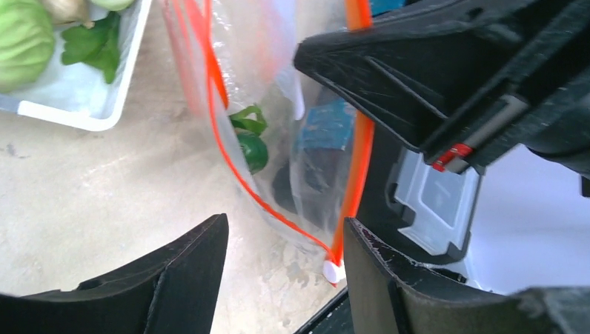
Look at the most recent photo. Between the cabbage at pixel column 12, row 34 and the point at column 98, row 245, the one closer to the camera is the cabbage at pixel column 12, row 34.
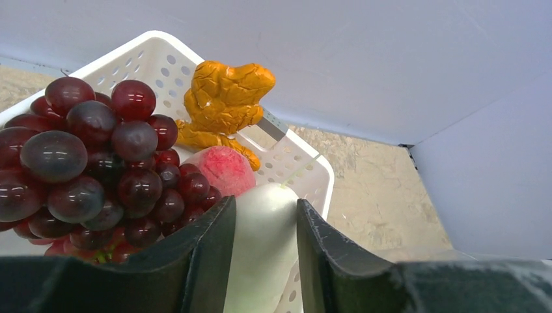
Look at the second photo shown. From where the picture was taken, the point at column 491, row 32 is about 365 millimetres away.
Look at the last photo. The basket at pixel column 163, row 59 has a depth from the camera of 239 millimetres.
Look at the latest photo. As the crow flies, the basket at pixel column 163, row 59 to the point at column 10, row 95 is 122 millimetres.
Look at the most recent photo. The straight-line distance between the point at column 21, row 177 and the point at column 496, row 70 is 588 millimetres.
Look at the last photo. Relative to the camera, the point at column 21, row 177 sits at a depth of 104 millimetres.
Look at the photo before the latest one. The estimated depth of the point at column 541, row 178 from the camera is 593 millimetres.
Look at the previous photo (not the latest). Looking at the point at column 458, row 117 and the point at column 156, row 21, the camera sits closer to the point at column 458, row 117.
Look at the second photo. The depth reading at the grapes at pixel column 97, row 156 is 124 millimetres.
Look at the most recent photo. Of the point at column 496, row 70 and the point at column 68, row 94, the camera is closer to the point at column 68, row 94.
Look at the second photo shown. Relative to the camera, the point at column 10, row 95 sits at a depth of 222 millimetres.
